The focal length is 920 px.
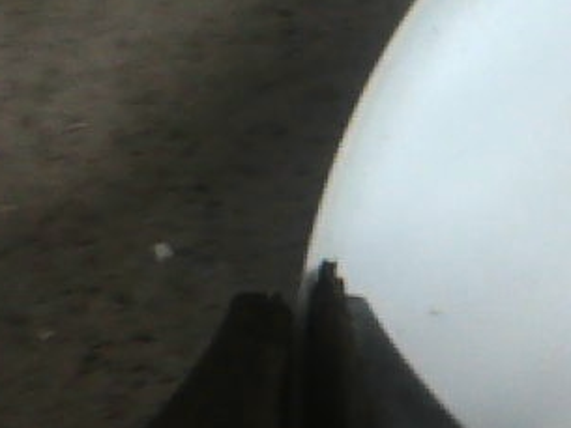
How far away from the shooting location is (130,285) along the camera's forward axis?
19.2 cm

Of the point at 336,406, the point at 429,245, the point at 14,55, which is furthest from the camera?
the point at 14,55

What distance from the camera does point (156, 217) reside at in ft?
0.64

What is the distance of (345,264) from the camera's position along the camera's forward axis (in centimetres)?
15.2

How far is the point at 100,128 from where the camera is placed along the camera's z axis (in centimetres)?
19.3

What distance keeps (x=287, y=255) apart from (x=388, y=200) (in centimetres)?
5.2

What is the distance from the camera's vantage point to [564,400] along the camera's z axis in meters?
0.17

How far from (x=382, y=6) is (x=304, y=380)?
0.12m

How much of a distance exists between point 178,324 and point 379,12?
8.7 centimetres

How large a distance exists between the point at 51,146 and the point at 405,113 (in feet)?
0.26

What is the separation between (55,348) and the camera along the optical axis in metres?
0.19

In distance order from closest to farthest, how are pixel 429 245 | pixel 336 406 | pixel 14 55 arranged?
pixel 336 406 → pixel 429 245 → pixel 14 55

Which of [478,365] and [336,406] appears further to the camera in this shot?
[478,365]

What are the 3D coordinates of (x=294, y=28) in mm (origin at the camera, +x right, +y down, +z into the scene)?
(2, -43, 209)

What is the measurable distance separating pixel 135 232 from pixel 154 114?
26 millimetres

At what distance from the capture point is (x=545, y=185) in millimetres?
166

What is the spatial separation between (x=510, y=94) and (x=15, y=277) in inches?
4.02

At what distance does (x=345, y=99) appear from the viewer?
0.690 ft

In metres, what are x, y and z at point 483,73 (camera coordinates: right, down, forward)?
(0.035, -0.024, 0.158)

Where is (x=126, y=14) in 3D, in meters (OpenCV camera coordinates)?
(-0.035, -0.044, 0.198)

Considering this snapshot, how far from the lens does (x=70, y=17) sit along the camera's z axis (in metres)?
0.19

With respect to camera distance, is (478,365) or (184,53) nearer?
(478,365)

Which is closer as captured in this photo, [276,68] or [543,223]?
[543,223]
